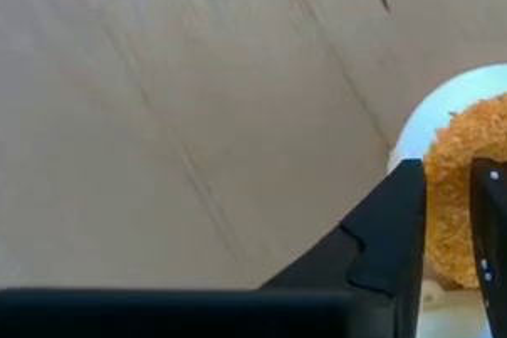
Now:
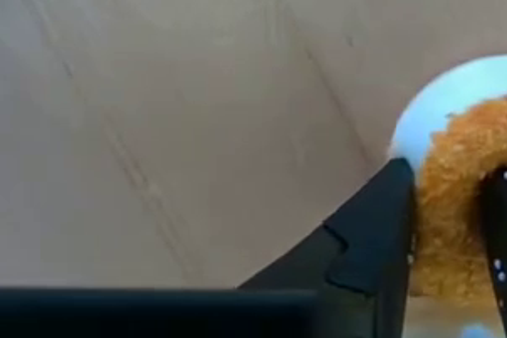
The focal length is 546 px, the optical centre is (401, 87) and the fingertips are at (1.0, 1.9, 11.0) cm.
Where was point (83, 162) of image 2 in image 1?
[152, 168]
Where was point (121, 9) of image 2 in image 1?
[189, 42]
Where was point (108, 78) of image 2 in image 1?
[176, 98]
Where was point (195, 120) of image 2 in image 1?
[248, 132]
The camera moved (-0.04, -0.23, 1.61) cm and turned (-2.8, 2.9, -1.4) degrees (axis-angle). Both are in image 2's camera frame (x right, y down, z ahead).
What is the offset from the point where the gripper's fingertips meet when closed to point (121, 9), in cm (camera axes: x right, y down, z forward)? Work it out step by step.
In image 1: (189, 42)
Lens distortion: small
With the camera's turn undone = (189, 42) rotated by (2.8, -2.9, 1.4) degrees = (157, 8)
Disparity in x = 157 - 121 = 36 px
Pixels from centre = 157 - 401 = -244 px
Depth = (focal length * move right - pixels from centre * move ahead) / disparity = (546 * (-0.04) - (-244) * 1.61) / 36 = (-21.84 - (-392.84)) / 36 = 371 / 36 = 10.3 cm
Right of the camera = (x - centre x) * depth / focal length = (121 - 401) * 10.3 / 546 = -5.3 cm
Down from the camera = (y - centre y) * depth / focal length = (9 - 87) * 10.3 / 546 = -1.5 cm
Offset = (right, down, depth) - fingertips = (-5.3, -1.5, 10.3) - (1.0, 1.9, 11.0) = (-6.3, -3.4, -0.7) cm
Between the fingers? no
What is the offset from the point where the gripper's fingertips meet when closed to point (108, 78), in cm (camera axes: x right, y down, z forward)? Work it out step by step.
In image 1: (176, 98)
Lens distortion: small
With the camera's turn undone = (176, 98) rotated by (2.8, -2.9, 1.4) degrees = (143, 65)
Disparity in x = 143 - 108 = 35 px
Pixels from centre = 143 - 401 = -258 px
Depth = (focal length * move right - pixels from centre * move ahead) / disparity = (546 * (-0.04) - (-258) * 1.61) / 35 = (-21.84 - (-415.38)) / 35 = 393.54 / 35 = 11.2 cm
Right of the camera = (x - centre x) * depth / focal length = (108 - 401) * 11.2 / 546 = -6.0 cm
Down from the camera = (y - centre y) * depth / focal length = (78 - 87) * 11.2 / 546 = -0.2 cm
Offset = (right, down, depth) - fingertips = (-6.0, -0.2, 11.2) - (1.0, 1.9, 11.0) = (-7.0, -2.1, 0.2) cm
Between the fingers? no
